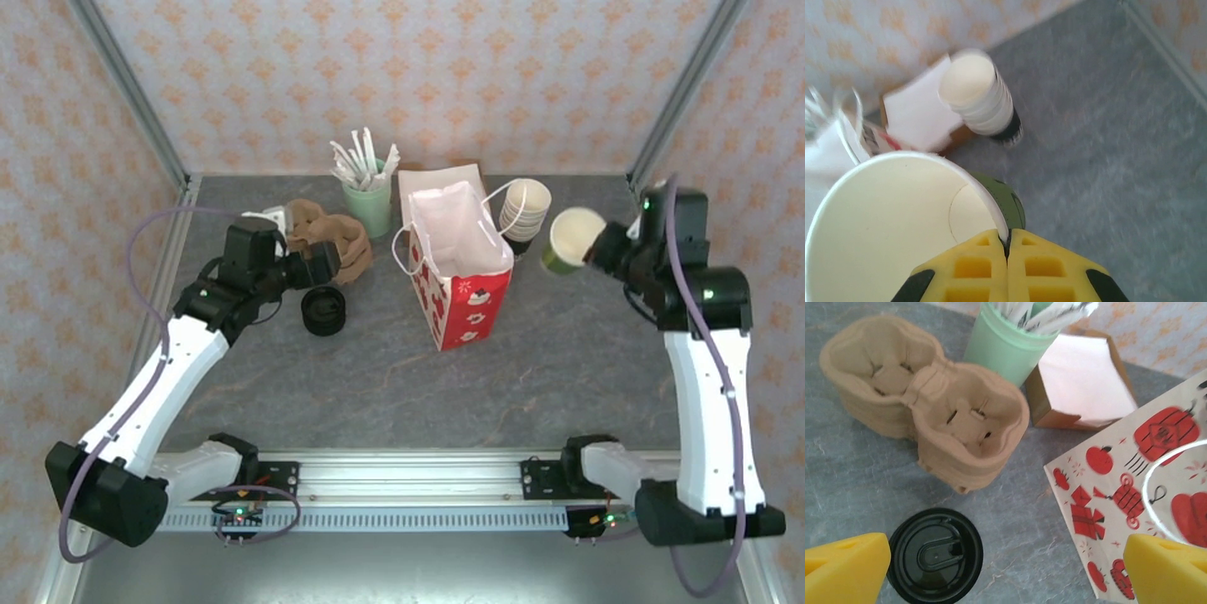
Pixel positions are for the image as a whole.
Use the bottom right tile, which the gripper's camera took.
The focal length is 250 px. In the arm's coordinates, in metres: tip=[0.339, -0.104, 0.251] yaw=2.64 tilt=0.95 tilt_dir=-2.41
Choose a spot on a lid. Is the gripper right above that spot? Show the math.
Lid: at (935, 553)
Going straight down, the gripper lands at: (933, 558)
Error right in the picture ≈ 0.002 m
Error up in the picture ≈ 0.003 m
Picture right, in the arm's axes = (cos(yaw), sin(yaw)) = (cos(2.64), sin(2.64)) = (-0.877, 0.481)
Picture up, in the arm's axes = (-sin(yaw), cos(yaw)) = (-0.481, -0.877)
Move = error right · picture right + error up · picture up = 0.002 · (-0.877, 0.481) + 0.003 · (-0.481, -0.877) = (-0.003, -0.002) m
Target = tip + move = (0.339, -0.104) + (-0.003, -0.002) = (0.336, -0.106) m
Distance to move = √((-0.003)² + (-0.002)²) = 0.004 m
Lined up (within 0.02 m)? 0.004 < 0.02, so yes
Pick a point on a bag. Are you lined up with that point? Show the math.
Bag: at (1119, 484)
Going straight down, the gripper lands at: (933, 558)
Error right in the picture ≈ 0.195 m
Error up in the picture ≈ 0.077 m
Picture right, in the arm's axes = (cos(yaw), sin(yaw)) = (cos(2.64), sin(2.64)) = (-0.877, 0.481)
Picture up, in the arm's axes = (-sin(yaw), cos(yaw)) = (-0.481, -0.877)
Move = error right · picture right + error up · picture up = 0.195 · (-0.877, 0.481) + 0.077 · (-0.481, -0.877) = (-0.208, 0.026) m
Target = tip + move = (0.339, -0.104) + (-0.208, 0.026) = (0.131, -0.078) m
Distance to move = √((-0.208)² + 0.026²) = 0.210 m
Lined up (within 0.02 m)? 0.210 ≥ 0.02, so no
